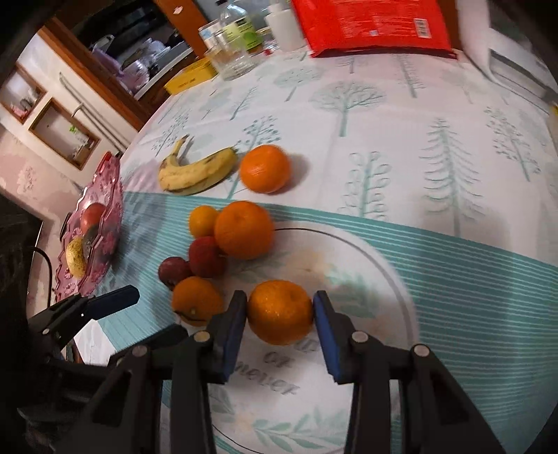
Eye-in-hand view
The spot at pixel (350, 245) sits 0.151 m from the camera.
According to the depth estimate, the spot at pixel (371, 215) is 0.153 m from the camera.
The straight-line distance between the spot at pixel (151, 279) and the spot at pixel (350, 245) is 0.212 m.
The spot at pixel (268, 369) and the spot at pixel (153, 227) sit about 0.219 m from each other.
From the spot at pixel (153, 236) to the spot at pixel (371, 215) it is 0.246 m.
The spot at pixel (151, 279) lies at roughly 0.211 m from the camera.
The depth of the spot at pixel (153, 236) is 0.237 m.
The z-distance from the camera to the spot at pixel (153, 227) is 0.243 m.
